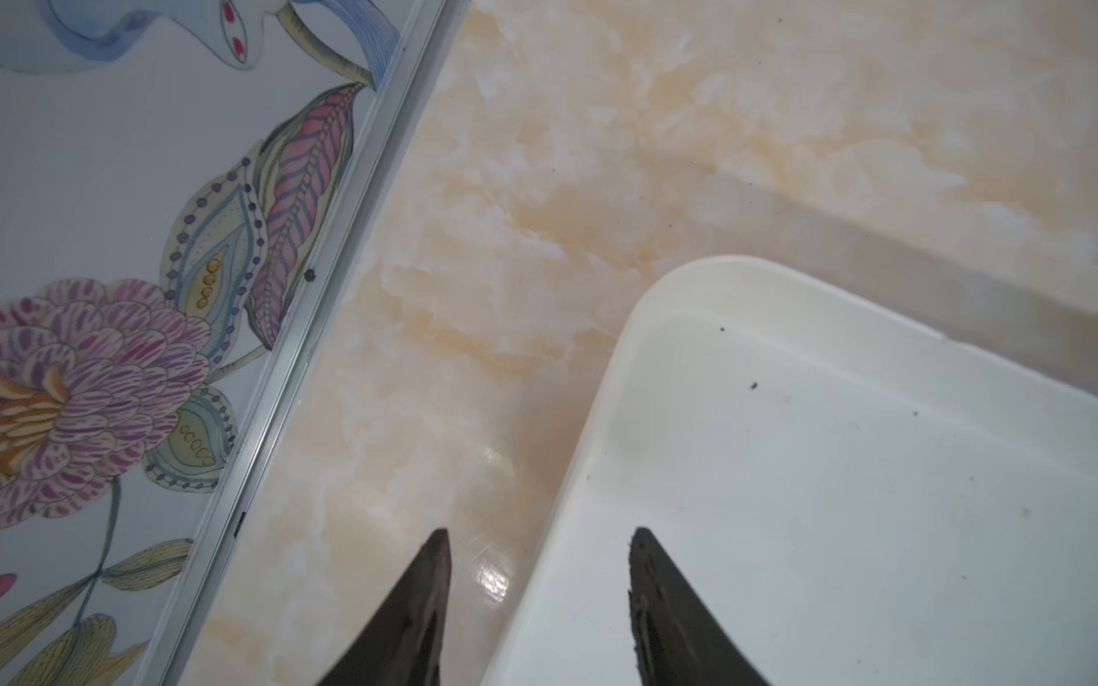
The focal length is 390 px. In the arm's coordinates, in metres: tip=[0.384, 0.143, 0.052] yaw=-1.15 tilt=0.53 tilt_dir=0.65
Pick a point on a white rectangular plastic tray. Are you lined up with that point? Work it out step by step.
White rectangular plastic tray: pixel (855, 475)
Where the gripper would land: (560, 490)
Offset right in the picture ≈ 0.096 m
Offset up in the picture ≈ 0.009 m
Picture right, in the arm's axes = (cos(yaw), sin(yaw)) = (cos(-1.15), sin(-1.15)) = (0.408, -0.913)
Picture up, in the arm's axes = (-sin(yaw), cos(yaw)) = (0.913, 0.408)
Move = offset right × picture right + offset up × picture up = 0.096 × (0.408, -0.913) + 0.009 × (0.913, 0.408) = (0.047, -0.084) m
Goal = tip + move = (0.384, 0.143) + (0.047, -0.084) = (0.431, 0.059) m
Length of the move = √(0.047² + (-0.084)²) = 0.096 m
Lined up (within 0.02 m)? 0.096 ≥ 0.02, so no
